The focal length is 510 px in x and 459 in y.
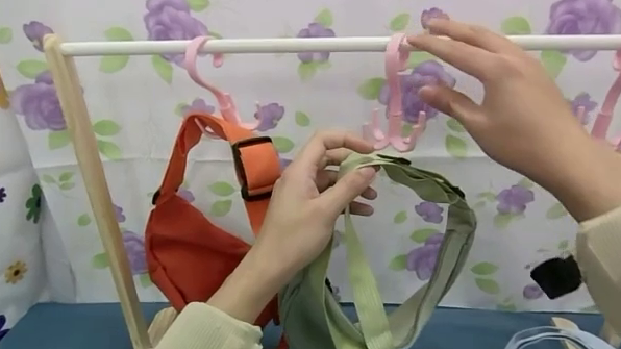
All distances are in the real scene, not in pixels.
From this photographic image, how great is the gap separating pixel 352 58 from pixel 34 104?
0.388 m

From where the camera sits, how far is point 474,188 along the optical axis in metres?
0.689

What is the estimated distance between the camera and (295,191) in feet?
1.285

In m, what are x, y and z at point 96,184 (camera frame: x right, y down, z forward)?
(-0.227, 0.012, 0.538)

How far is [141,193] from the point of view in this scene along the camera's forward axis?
27.85 inches

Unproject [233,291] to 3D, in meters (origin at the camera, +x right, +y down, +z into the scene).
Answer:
(-0.056, 0.094, 0.361)

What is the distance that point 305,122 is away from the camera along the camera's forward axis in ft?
2.161

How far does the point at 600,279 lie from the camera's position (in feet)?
1.040

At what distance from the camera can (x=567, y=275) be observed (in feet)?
1.208

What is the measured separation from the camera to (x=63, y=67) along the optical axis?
48.4 centimetres

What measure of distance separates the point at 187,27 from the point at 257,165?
23.6 centimetres

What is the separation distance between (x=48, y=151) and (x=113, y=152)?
81 millimetres

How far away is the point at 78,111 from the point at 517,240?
57.0 cm

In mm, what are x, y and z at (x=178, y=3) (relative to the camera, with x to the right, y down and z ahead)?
(-148, -209, 604)

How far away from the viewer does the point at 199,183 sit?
0.688 meters

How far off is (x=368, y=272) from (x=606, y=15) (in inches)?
16.21

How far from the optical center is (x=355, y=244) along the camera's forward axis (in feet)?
1.437

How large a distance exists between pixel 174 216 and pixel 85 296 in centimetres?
31.4
